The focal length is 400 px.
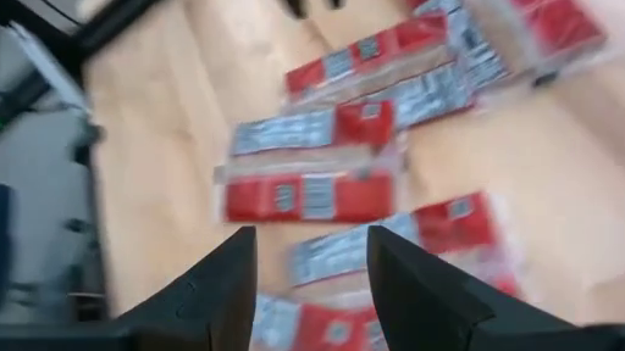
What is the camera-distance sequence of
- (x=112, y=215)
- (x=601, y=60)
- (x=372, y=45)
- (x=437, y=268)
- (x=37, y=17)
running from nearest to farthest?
(x=437, y=268) → (x=601, y=60) → (x=372, y=45) → (x=112, y=215) → (x=37, y=17)

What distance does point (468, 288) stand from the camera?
0.236 ft

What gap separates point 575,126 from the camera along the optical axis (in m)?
0.294

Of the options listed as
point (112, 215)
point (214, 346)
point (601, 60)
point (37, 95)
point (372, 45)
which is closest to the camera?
point (214, 346)

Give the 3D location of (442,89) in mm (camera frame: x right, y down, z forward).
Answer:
(105, -70, 330)

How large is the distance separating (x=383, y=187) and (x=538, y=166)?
0.109 metres

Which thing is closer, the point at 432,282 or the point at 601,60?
the point at 432,282

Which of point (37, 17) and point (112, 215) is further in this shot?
point (37, 17)

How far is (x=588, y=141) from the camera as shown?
0.940 ft

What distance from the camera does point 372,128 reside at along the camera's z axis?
1.102ft

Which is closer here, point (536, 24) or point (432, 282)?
point (432, 282)

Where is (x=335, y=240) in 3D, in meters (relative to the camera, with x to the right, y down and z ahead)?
(0.018, 0.053, 0.324)

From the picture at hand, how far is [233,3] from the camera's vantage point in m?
0.505

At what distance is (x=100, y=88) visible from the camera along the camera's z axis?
0.565 m

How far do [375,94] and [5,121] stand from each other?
0.646m

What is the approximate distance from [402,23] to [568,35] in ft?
0.421

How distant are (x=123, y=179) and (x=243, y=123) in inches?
7.18

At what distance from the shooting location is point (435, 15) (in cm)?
36.0

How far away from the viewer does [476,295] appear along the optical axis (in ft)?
0.227

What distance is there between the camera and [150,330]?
0.037 meters

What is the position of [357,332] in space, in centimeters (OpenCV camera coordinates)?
(3.1, 11.1, 28.2)

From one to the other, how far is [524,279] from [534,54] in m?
0.171

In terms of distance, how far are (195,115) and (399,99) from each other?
241mm
